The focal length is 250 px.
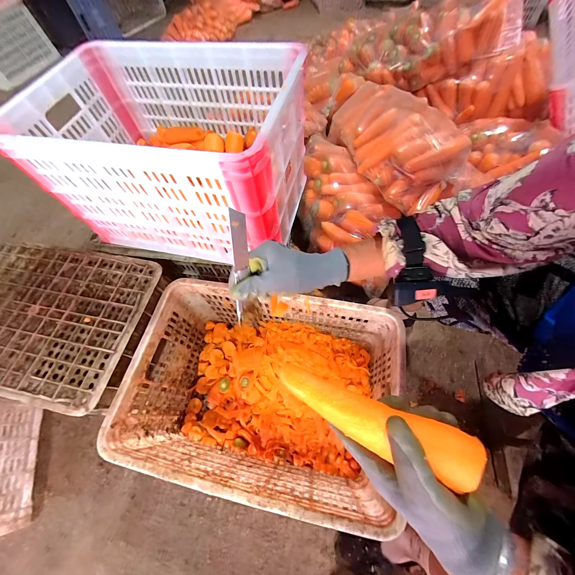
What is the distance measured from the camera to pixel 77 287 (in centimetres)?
58.5

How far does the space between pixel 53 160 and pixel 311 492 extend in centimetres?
73.8

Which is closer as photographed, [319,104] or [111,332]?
[111,332]

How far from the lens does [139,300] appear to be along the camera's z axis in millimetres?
557

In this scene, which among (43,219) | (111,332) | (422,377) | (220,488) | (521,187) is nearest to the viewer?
(521,187)

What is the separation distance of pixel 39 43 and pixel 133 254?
200.5 cm

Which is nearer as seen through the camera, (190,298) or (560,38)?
(190,298)

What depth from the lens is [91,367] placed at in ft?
1.645

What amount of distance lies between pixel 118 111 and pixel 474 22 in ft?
3.827

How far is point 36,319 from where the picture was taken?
55.2cm

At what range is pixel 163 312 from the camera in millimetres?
545

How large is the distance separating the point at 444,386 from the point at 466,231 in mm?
556

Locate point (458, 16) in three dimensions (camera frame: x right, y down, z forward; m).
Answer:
(0.601, -0.954, 0.880)

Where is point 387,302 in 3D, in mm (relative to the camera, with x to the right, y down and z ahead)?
(288, 45, 722)

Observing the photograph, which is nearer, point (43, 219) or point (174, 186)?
point (174, 186)

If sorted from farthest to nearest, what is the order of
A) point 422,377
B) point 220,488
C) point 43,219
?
point 43,219 > point 422,377 > point 220,488

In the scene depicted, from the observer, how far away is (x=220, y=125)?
2.070 ft

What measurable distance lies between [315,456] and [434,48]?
1341 mm

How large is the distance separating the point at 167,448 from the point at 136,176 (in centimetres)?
53.1

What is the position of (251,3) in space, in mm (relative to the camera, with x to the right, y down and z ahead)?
(-229, -1788, 1574)

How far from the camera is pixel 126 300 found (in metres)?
0.565

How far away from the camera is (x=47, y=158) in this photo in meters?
0.428

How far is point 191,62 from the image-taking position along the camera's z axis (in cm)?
52.8
